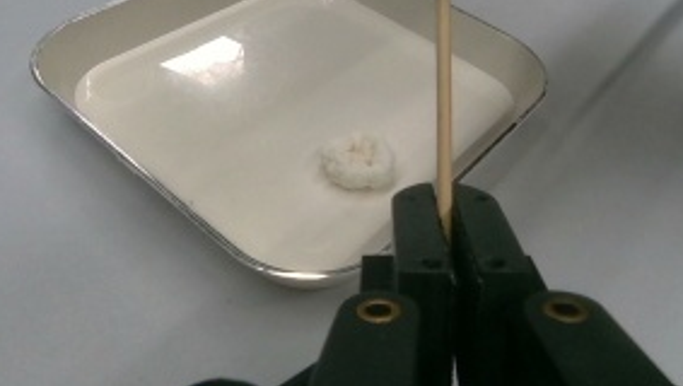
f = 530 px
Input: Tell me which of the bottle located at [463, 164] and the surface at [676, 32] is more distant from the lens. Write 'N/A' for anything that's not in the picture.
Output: N/A
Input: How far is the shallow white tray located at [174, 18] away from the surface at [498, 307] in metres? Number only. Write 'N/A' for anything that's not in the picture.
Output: 0.204
